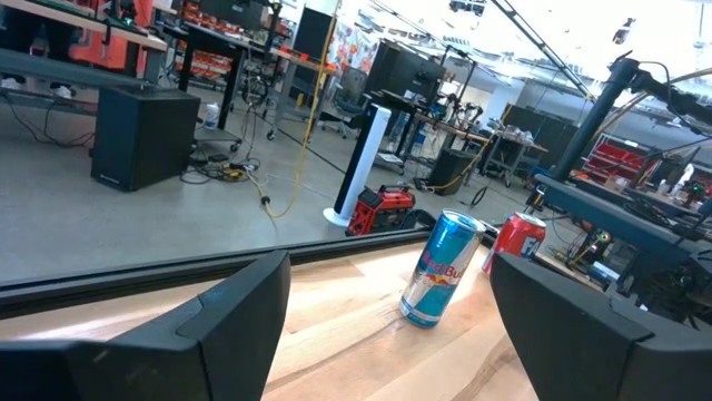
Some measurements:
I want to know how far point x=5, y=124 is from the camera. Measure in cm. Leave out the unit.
228.9
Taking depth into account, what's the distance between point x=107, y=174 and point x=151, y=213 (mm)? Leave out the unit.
382
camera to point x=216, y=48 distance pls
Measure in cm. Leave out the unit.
294.1
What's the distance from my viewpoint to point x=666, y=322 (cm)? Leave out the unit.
6.5
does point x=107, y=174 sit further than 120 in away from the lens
No.
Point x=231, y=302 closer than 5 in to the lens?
Yes.
